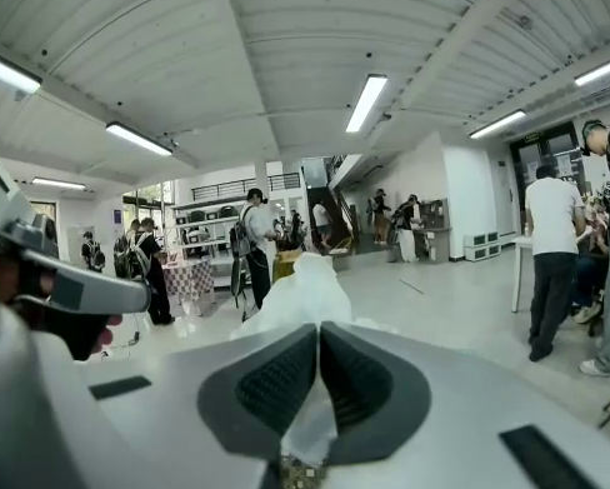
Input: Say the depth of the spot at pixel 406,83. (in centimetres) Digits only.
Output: 186.8
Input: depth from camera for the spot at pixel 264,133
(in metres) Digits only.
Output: 2.924
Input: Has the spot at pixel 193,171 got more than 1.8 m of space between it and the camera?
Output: yep
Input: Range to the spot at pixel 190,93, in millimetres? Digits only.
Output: 1759
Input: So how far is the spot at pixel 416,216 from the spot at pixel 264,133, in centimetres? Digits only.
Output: 383.3
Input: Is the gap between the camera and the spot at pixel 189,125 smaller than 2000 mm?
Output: nope
